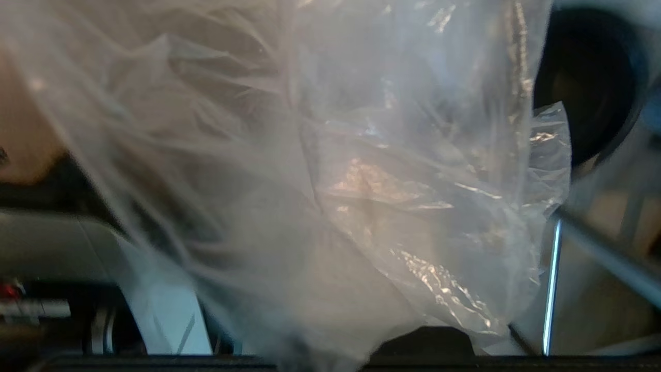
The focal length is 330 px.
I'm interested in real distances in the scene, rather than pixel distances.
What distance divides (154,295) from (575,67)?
62.4 centimetres

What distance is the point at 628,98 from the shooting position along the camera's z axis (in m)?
0.397

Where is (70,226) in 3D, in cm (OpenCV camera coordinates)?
(-32.5, 4.6, 41.3)

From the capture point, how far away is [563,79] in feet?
1.365

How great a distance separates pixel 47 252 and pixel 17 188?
92 millimetres

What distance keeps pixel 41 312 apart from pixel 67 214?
16.2 centimetres

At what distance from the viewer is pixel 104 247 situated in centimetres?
42.4

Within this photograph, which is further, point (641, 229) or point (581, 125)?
point (641, 229)

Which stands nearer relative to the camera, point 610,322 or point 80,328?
point 80,328

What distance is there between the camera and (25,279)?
43.4 cm

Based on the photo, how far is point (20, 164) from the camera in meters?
0.476

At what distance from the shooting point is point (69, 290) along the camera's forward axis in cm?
44.8

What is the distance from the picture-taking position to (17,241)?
16.34 inches

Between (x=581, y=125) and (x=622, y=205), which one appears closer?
(x=581, y=125)

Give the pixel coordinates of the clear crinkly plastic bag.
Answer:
(310, 180)

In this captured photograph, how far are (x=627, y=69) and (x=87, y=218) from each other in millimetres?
675

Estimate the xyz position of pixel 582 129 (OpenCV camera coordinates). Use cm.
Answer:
(32.0, -7.5, 41.7)

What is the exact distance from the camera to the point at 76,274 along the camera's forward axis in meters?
0.436
